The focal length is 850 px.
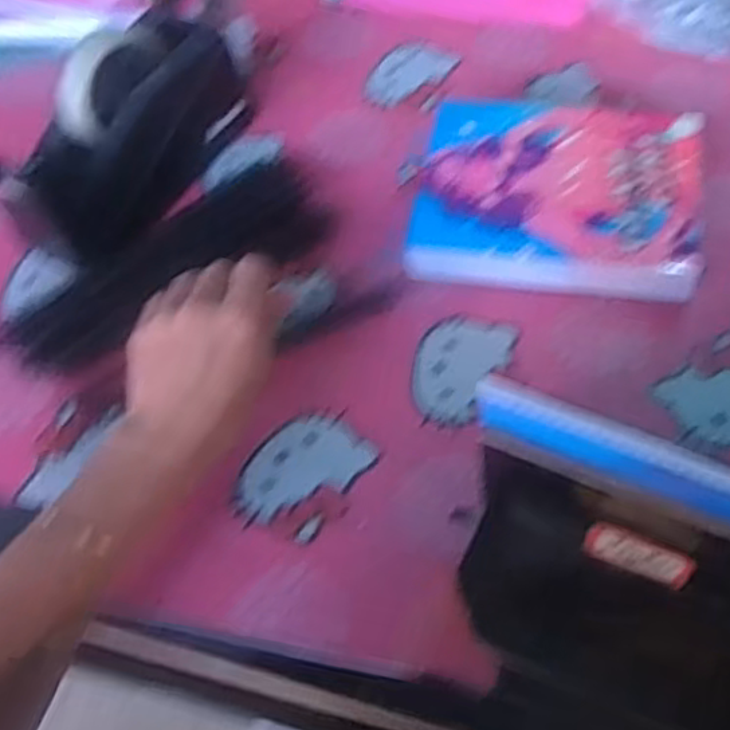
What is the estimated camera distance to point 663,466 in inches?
14.33

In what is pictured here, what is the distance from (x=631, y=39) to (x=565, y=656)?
521 mm

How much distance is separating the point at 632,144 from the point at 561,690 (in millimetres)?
376

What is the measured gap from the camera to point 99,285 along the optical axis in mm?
635

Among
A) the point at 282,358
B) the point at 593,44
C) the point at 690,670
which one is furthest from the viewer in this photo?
the point at 593,44

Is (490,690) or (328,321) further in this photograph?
(328,321)

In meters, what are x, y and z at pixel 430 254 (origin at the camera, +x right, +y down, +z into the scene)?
(0.047, -0.077, 0.577)

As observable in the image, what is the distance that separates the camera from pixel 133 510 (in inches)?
19.15

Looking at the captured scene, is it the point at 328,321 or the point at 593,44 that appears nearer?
the point at 328,321

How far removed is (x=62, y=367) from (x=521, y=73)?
1.442 feet

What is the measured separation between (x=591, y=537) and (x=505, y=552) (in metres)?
0.056

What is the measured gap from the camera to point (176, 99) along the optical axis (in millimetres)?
645

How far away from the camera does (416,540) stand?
20.38 inches

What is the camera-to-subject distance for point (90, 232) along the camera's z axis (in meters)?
0.637

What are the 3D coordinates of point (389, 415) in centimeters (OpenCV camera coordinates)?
(2.0, 3.2, 56.9)

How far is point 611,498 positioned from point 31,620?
0.291m

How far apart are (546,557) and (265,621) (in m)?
0.168

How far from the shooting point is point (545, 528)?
0.488m

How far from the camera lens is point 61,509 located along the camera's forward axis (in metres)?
0.489

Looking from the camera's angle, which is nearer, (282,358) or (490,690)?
(490,690)

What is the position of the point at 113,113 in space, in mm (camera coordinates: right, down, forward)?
(-178, -184, 629)

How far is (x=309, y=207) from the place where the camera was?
674 mm

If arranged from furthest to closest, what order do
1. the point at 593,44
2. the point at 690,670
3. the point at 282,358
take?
the point at 593,44
the point at 282,358
the point at 690,670
